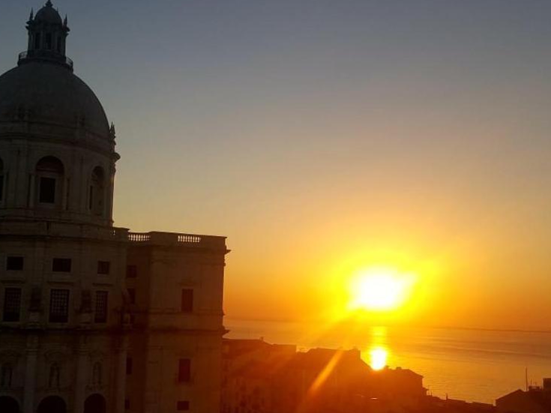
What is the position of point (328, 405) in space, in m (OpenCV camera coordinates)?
(5.07, 19.06, 62.06)

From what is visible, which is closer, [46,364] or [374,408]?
[46,364]

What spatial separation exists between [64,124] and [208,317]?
1545 cm

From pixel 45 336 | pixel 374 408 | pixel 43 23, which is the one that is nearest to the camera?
pixel 45 336

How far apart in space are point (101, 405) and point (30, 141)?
16.9 m

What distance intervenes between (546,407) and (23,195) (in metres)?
51.8

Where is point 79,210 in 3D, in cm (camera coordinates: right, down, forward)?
(-1260, 25, 4155)

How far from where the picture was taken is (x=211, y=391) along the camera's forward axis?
41750 mm

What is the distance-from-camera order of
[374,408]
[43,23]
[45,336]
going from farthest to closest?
[374,408] > [43,23] > [45,336]

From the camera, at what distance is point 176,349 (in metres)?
41.0

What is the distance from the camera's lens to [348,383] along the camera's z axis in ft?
242

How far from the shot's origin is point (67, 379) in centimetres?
3689

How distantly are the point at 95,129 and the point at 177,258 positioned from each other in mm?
10287

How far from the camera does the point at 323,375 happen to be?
73.1 meters

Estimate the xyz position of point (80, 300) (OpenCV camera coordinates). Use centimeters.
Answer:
(-1140, 548, 3772)

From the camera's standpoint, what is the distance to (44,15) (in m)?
45.6

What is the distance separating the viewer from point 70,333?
36.8 metres

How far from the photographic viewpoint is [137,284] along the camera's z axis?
42.0 meters

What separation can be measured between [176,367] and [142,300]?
479 cm

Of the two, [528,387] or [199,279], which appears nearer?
[199,279]

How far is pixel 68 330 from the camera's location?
36.7 metres

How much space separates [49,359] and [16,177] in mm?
11585

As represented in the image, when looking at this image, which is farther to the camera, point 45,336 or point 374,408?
point 374,408
